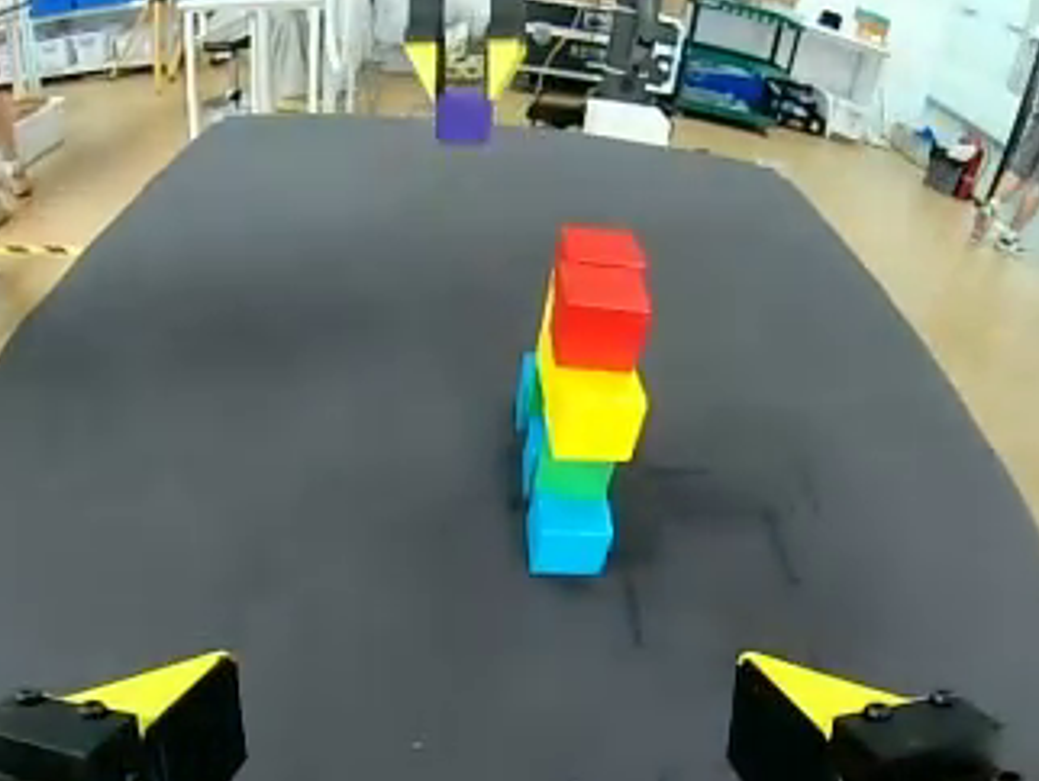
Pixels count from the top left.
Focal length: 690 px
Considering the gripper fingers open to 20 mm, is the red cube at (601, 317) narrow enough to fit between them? no
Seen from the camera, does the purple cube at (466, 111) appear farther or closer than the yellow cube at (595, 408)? farther
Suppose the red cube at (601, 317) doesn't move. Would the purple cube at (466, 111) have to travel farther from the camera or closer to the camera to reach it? closer
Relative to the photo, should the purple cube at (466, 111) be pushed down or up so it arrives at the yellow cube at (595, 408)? down
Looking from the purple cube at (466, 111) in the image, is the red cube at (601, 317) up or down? down
